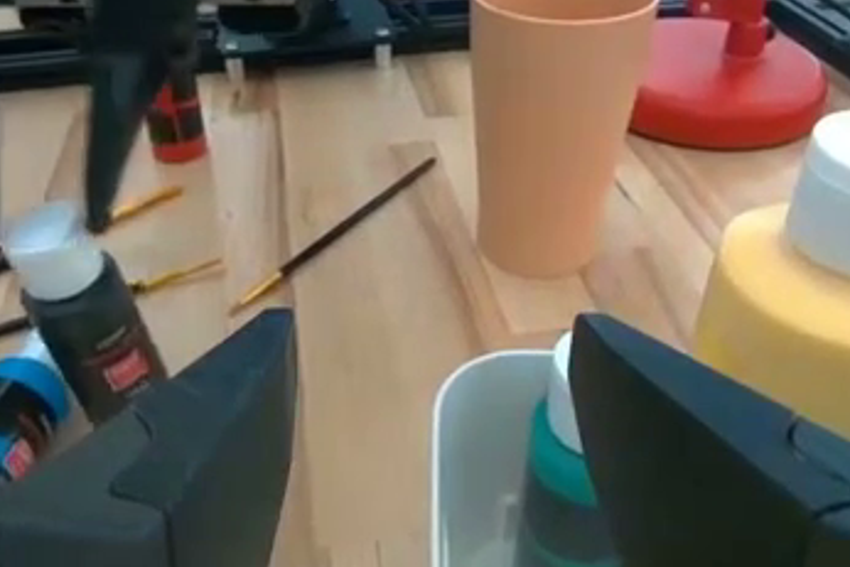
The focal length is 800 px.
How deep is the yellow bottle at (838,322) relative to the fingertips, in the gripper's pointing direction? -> 1.4 in.
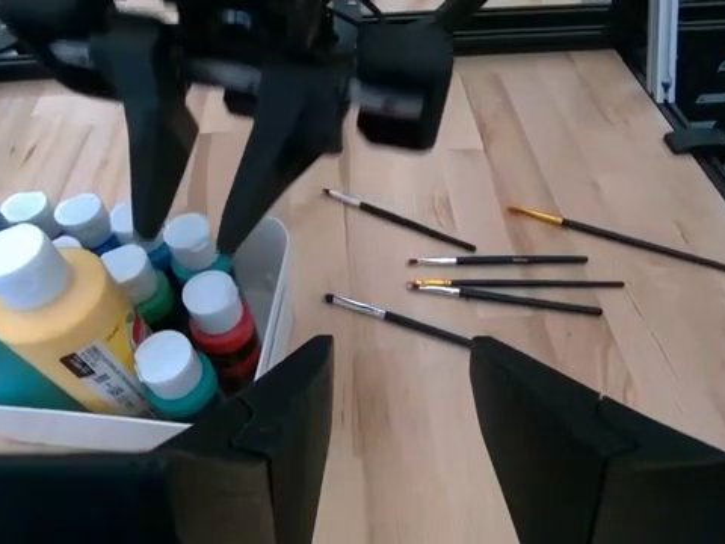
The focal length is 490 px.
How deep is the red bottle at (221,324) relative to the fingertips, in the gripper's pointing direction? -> 5.2 in.
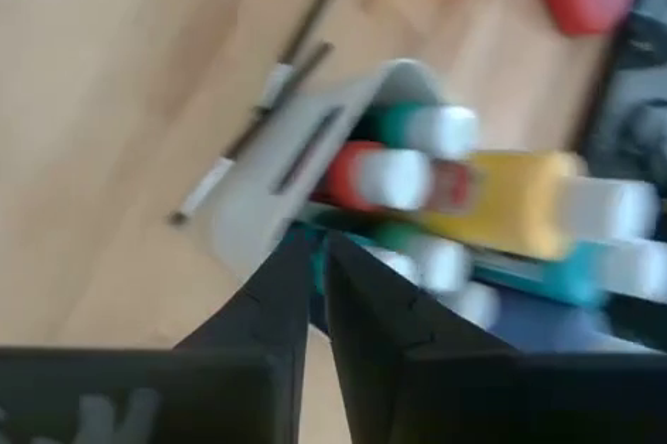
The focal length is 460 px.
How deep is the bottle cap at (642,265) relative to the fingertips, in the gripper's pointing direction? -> 3.3 in.
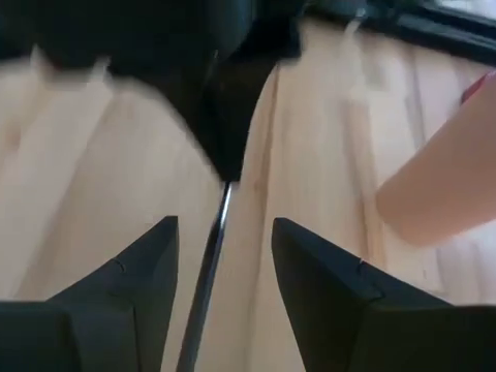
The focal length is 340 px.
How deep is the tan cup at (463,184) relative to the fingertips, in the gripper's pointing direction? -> 3.6 in.
